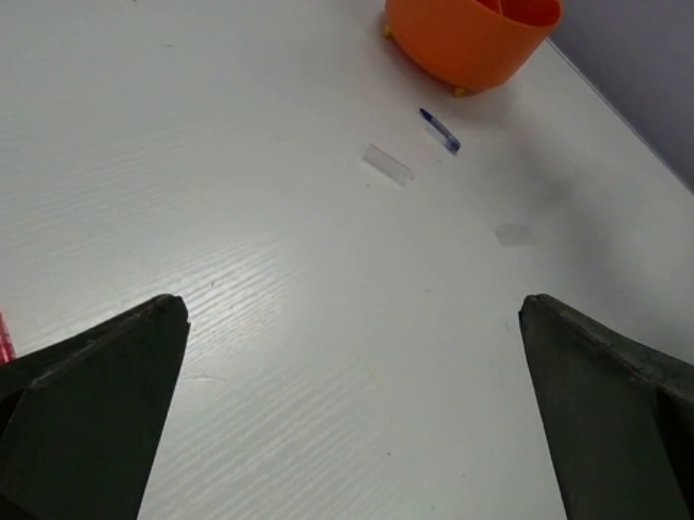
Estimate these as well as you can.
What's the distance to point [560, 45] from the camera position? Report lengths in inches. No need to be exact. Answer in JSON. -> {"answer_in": 29}
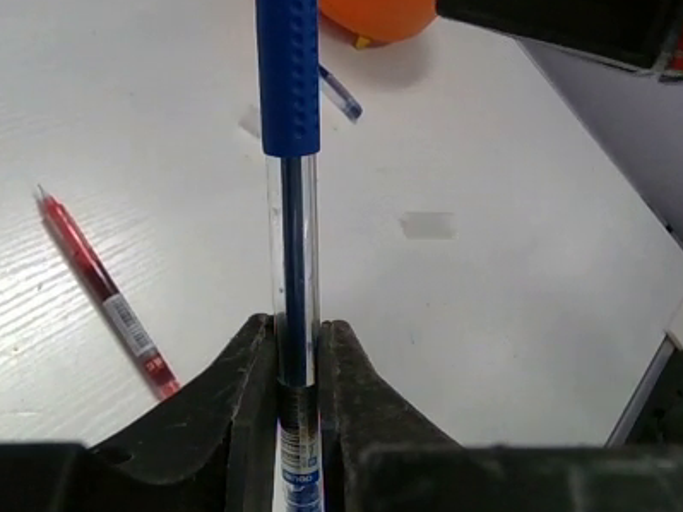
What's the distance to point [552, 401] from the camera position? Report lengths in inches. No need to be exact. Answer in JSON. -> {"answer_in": 17}
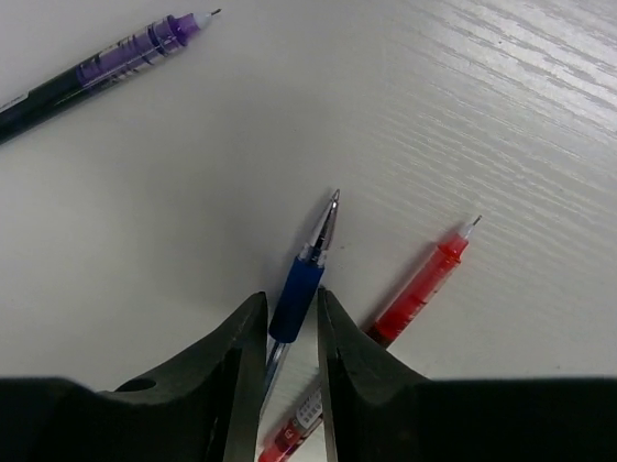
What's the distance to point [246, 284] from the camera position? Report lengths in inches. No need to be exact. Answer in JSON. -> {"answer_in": 6}
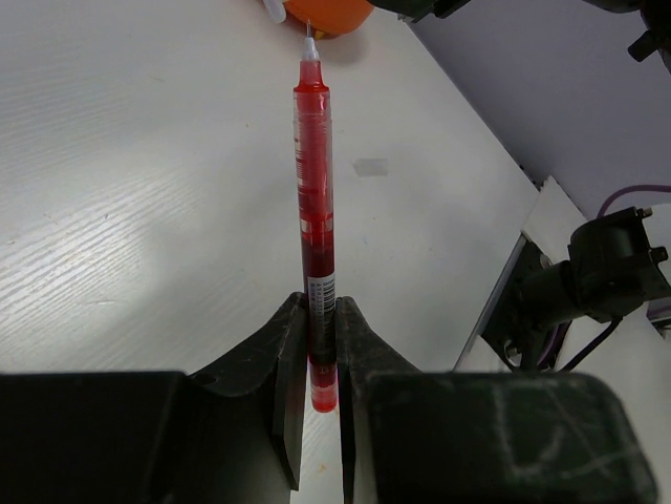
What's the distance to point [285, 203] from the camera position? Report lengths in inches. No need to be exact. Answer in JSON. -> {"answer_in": 14}
